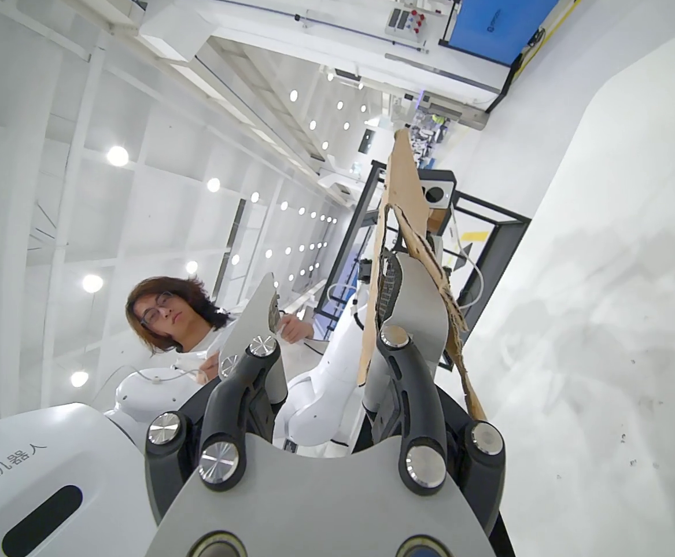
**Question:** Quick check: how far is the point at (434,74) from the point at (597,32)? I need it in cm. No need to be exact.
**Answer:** 203 cm

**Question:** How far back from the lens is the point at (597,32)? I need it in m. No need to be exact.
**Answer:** 1.69 m

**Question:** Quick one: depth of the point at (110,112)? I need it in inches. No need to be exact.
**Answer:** 107 in

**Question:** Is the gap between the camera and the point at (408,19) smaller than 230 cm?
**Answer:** No

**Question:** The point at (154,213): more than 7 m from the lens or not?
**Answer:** No

